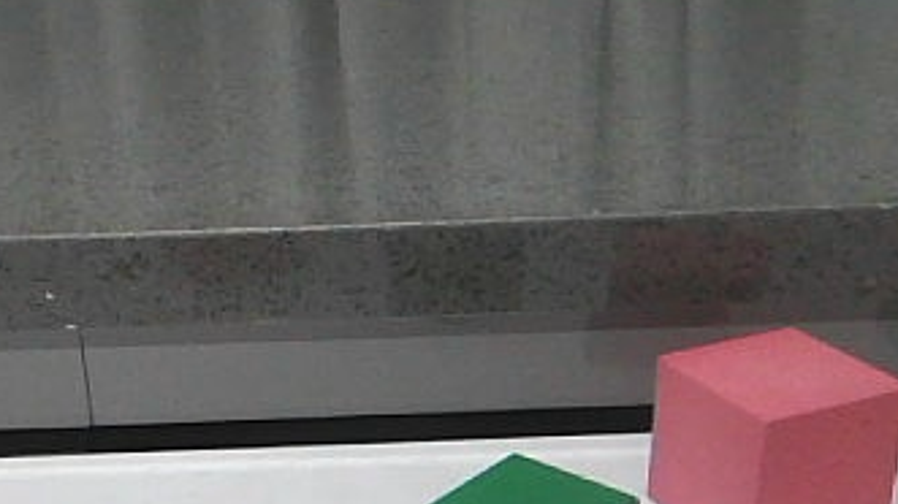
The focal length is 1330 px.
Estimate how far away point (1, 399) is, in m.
0.558
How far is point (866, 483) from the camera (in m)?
0.465
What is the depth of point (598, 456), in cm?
54.2
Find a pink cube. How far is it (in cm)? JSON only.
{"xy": [777, 429], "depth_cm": 44.0}
